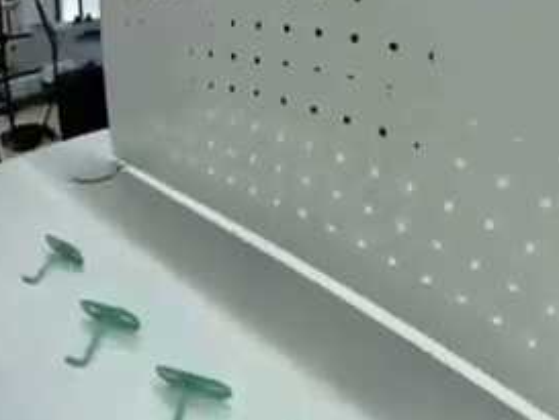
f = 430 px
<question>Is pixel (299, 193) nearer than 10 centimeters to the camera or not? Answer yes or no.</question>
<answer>No</answer>
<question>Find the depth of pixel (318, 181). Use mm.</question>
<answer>Looks like 295 millimeters.</answer>
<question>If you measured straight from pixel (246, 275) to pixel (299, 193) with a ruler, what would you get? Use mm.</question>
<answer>74 millimeters or so.</answer>
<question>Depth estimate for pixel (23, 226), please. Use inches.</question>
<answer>It's 14.5 inches away.</answer>
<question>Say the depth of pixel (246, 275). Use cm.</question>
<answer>It's roughly 32.4 centimeters from the lens.</answer>
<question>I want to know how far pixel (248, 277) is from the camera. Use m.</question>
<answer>That's 0.322 meters.</answer>
